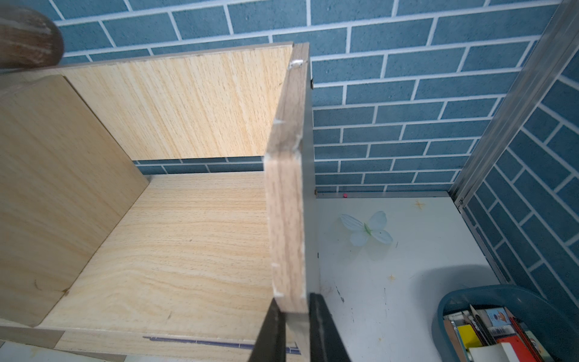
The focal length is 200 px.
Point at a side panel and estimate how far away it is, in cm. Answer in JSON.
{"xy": [287, 219], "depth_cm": 6.1}
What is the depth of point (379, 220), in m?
0.47
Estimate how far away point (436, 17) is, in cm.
30.5
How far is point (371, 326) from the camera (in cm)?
34.0
